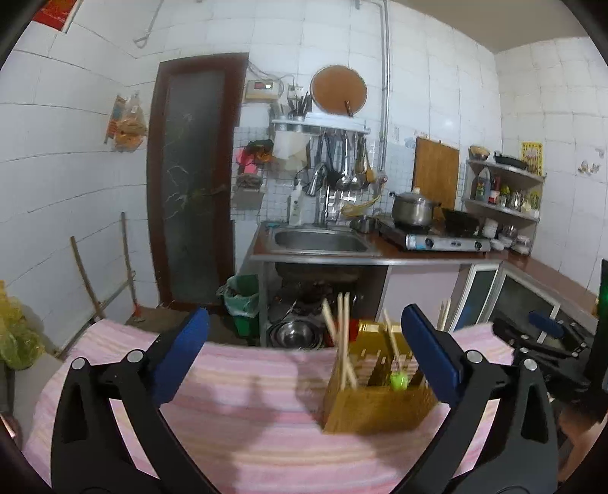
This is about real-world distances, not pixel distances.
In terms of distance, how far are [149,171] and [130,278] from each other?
2.750 ft

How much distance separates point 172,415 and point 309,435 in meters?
0.211

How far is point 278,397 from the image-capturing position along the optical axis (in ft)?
1.060

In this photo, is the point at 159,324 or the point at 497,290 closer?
the point at 497,290

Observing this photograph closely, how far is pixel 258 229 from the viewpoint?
1322 mm

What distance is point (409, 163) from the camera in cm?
147.6

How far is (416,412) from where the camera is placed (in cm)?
23.3

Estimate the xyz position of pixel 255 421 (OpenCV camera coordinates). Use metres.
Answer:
(-0.072, 0.270, 0.272)

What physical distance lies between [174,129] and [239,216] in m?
0.762

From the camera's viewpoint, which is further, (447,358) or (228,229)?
(228,229)

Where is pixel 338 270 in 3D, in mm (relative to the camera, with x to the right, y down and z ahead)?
(165, 136, 1100)

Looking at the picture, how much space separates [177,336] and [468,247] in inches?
58.25

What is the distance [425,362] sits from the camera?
0.078m

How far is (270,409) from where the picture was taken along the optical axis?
29.9 centimetres

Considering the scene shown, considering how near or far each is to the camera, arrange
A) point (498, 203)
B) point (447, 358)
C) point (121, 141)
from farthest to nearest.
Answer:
point (498, 203) > point (121, 141) > point (447, 358)

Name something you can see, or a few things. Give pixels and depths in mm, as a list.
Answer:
- striped worktop [243,410]: 287 mm
- wooden holder [376,409]: 231 mm

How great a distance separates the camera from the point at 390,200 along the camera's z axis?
1.522 m

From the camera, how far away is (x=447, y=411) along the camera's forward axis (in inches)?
10.60
